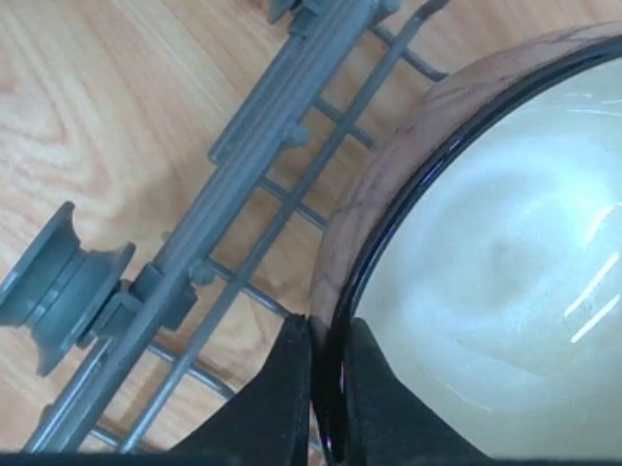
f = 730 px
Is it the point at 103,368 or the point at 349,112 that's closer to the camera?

the point at 103,368

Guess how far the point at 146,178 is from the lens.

8.4 inches

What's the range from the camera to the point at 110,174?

8.3 inches

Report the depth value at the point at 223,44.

8.6 inches

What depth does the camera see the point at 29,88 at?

8.1 inches

